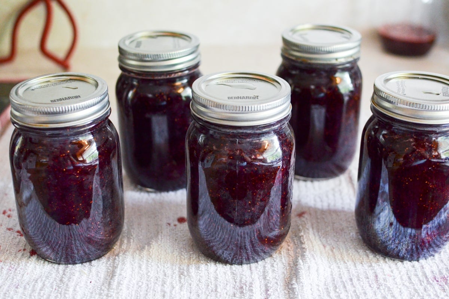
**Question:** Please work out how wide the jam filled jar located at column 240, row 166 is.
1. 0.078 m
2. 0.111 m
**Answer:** 1

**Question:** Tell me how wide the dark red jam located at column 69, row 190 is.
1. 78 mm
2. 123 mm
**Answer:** 1

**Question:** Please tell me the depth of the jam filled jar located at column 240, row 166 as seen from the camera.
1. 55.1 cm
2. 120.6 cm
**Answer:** 1

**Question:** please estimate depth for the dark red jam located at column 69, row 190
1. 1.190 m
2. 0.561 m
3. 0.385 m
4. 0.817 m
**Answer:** 2

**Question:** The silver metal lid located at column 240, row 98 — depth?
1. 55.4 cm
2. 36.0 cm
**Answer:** 1

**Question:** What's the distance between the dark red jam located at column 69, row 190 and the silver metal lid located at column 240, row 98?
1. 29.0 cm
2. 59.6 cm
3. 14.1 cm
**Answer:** 3

